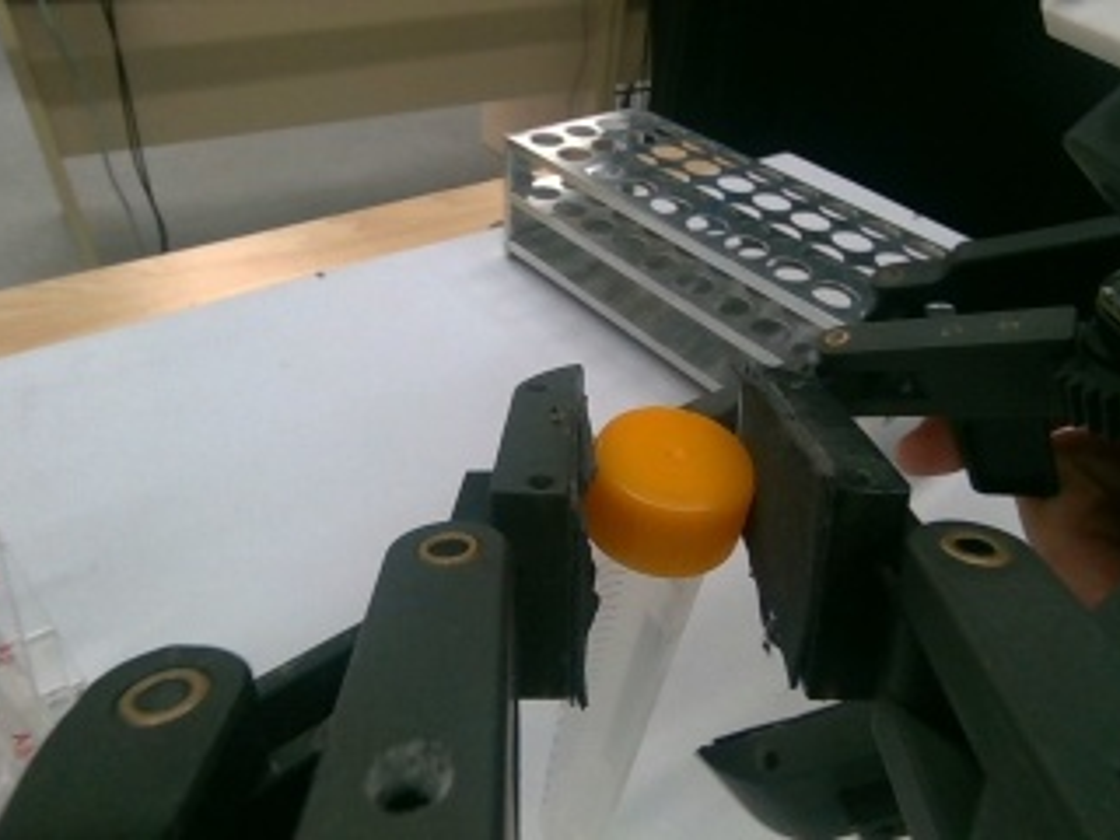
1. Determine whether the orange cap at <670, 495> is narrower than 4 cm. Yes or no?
yes
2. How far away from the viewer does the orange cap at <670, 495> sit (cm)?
9.1 cm
